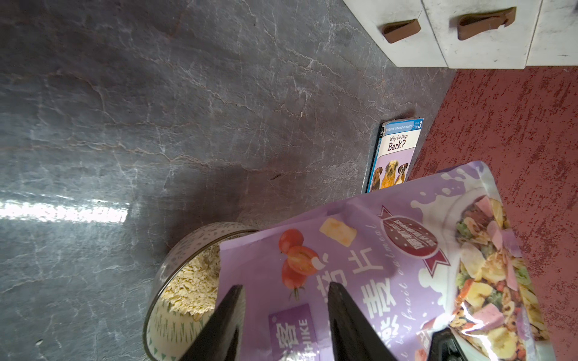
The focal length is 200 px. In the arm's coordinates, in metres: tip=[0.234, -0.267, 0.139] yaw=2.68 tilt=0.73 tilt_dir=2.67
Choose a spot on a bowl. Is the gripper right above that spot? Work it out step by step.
Bowl: pixel (187, 247)
Where the gripper would land: (190, 188)
Gap right in the picture ≈ -0.021 m
Gap up in the picture ≈ -0.018 m
Picture right, in the arm's axes = (cos(yaw), sin(yaw)) = (cos(2.68), sin(2.68)) = (-0.895, 0.445)
Picture up, in the arm's axes = (-sin(yaw), cos(yaw)) = (-0.445, -0.895)
Move = gap right · picture right + gap up · picture up = -0.021 · (-0.895, 0.445) + (-0.018) · (-0.445, -0.895) = (0.027, 0.007) m
New position = tip + move = (0.234, -0.267) + (0.027, 0.007) = (0.261, -0.260) m
Distance to move = √(0.027² + 0.007²) = 0.028 m
Lined up (within 0.02 m)? 0.028 ≥ 0.02, so no
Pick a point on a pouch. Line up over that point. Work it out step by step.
Pouch: pixel (375, 265)
Where the gripper would land: (190, 188)
Gap right in the picture ≈ 0.060 m
Gap up in the picture ≈ -0.015 m
Picture right, in the arm's axes = (cos(yaw), sin(yaw)) = (cos(2.68), sin(2.68)) = (-0.895, 0.445)
Picture up, in the arm's axes = (-sin(yaw), cos(yaw)) = (-0.445, -0.895)
Move = gap right · picture right + gap up · picture up = 0.060 · (-0.895, 0.445) + (-0.015) · (-0.445, -0.895) = (-0.047, 0.040) m
New position = tip + move = (0.234, -0.267) + (-0.047, 0.040) = (0.187, -0.227) m
Distance to move = √((-0.047)² + 0.040²) = 0.062 m
Lined up already (within 0.02 m)? 0.062 ≥ 0.02, so no
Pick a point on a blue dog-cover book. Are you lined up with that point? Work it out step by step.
Blue dog-cover book: pixel (395, 153)
Where the gripper would land: (190, 188)
Gap right in the picture ≈ 0.411 m
Gap up in the picture ≈ -0.068 m (as if seen from straight overhead; perspective puts the point's pixel above the landing spot)
Picture right, in the arm's axes = (cos(yaw), sin(yaw)) = (cos(2.68), sin(2.68)) = (-0.895, 0.445)
Picture up, in the arm's axes = (-sin(yaw), cos(yaw)) = (-0.445, -0.895)
Move = gap right · picture right + gap up · picture up = 0.411 · (-0.895, 0.445) + (-0.068) · (-0.445, -0.895) = (-0.338, 0.244) m
New position = tip + move = (0.234, -0.267) + (-0.338, 0.244) = (-0.104, -0.023) m
Distance to move = √((-0.338)² + 0.244²) = 0.417 m
Lined up (within 0.02 m)? 0.417 ≥ 0.02, so no
